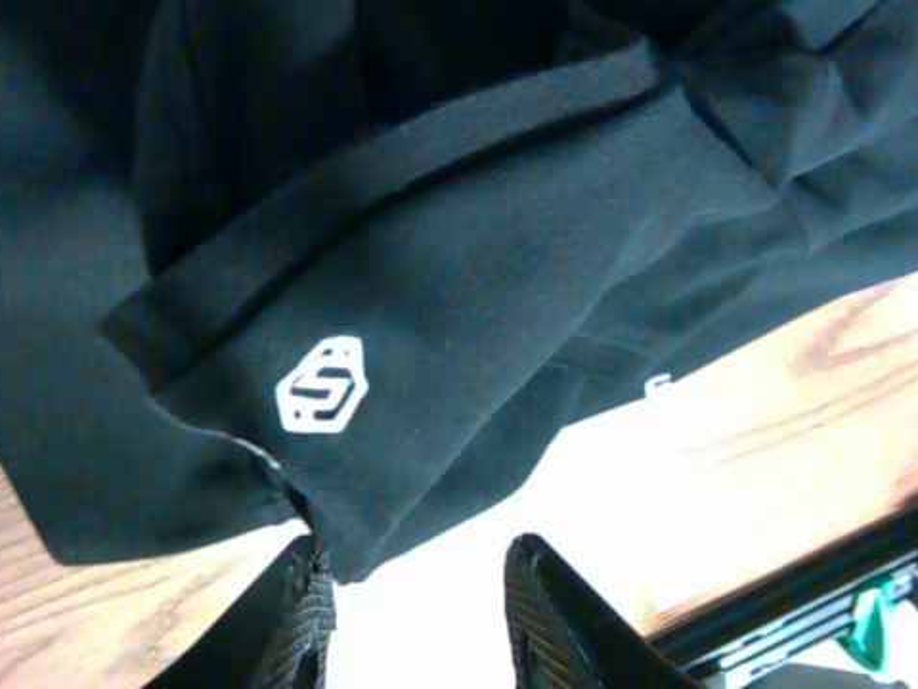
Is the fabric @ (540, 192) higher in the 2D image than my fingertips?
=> Yes
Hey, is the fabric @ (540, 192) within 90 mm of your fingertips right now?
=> Yes
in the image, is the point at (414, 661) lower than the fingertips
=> Yes
